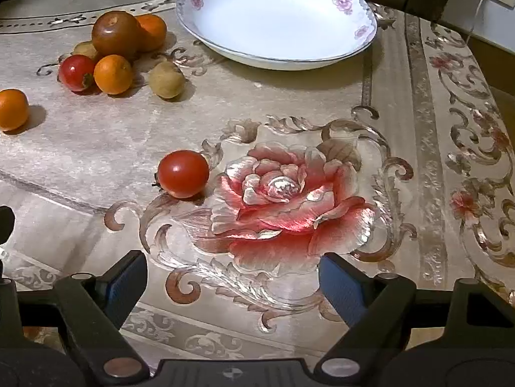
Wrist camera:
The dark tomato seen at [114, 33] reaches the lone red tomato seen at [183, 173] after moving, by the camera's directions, 2.5 inches to the right, 4.2 inches down and 2.1 inches back.
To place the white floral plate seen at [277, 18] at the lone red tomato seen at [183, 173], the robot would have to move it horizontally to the left in the image.
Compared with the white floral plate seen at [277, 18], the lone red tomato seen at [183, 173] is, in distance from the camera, closer.
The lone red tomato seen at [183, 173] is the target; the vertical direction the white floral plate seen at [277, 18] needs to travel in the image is down.
